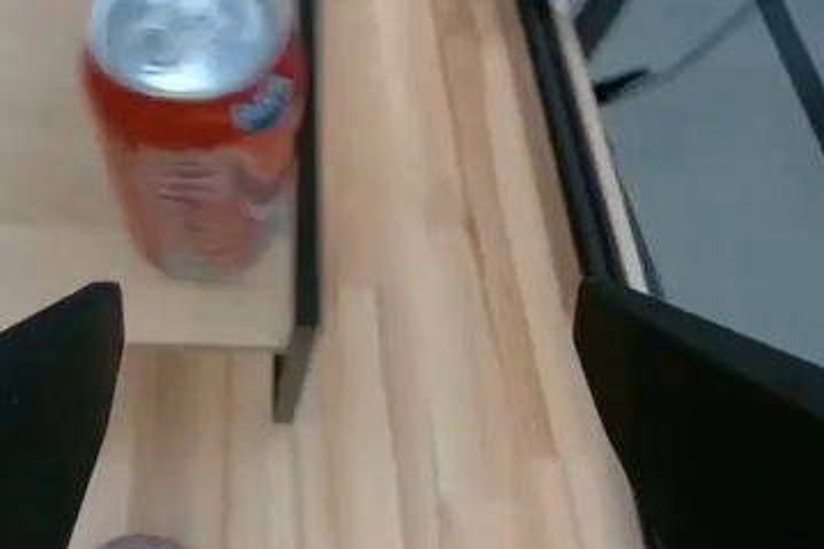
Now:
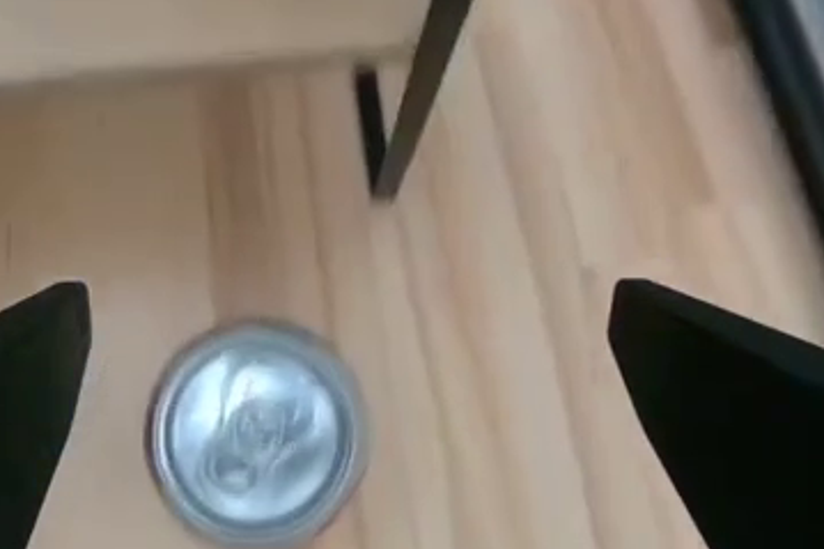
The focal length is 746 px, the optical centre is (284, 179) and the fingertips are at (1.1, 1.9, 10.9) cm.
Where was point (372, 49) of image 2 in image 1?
[257, 347]
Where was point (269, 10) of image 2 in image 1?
[186, 306]
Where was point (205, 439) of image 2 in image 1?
out of view
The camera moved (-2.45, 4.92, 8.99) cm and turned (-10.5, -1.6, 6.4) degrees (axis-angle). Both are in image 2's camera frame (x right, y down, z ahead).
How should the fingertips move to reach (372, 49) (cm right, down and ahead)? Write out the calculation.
Same point in image 1: (257, 347)
Lens distortion: small
With the camera's turn undone = (257, 347) rotated by (10.5, 1.6, -6.4) degrees = (289, 209)
Disparity in y = 209 - 49 = 160 px
Pixels from centre = 209 - 179 = 30 px
Depth = (focal length · move down - pixels from centre · move ahead) / disparity = (746 · 4.92 - 30 · 8.99) / 160 = (3670.32 - 269.7) / 160 = 3400.62 / 160 = 21.3 cm
Right of the camera = (x - centre x) · depth / focal length = (372 - 284) · 21.3 / 746 = 2.5 cm
Down from the camera = (y - centre y) · depth / focal length = (49 - 179) · 21.3 / 746 = -3.7 cm
Offset = (right, down, depth) - fingertips = (2.5, -3.7, 21.3) - (1.1, 1.9, 10.9) = (1.4, -5.6, 10.4) cm
Between the fingers? no
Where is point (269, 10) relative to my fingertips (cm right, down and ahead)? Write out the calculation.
Same point in image 1: (186, 306)
Lens distortion: small
With the camera's turn undone = (186, 306) rotated by (10.5, 1.6, -6.4) degrees = (215, 177)
Disparity in y = 177 - 10 = 167 px
Pixels from centre = 177 - 179 = -2 px
Depth = (focal length · move down - pixels from centre · move ahead) / disparity = (746 · 4.92 - (-2) · 8.99) / 167 = (3670.32 - (-17.98)) / 167 = 3688.3 / 167 = 22.1 cm
Right of the camera = (x - centre x) · depth / focal length = (269 - 284) · 22.1 / 746 = -0.4 cm
Down from the camera = (y - centre y) · depth / focal length = (10 - 179) · 22.1 / 746 = -5.0 cm
Offset = (right, down, depth) - fingertips = (-0.4, -5.0, 22.1) - (1.1, 1.9, 10.9) = (-1.5, -6.9, 11.2) cm
Between the fingers? no
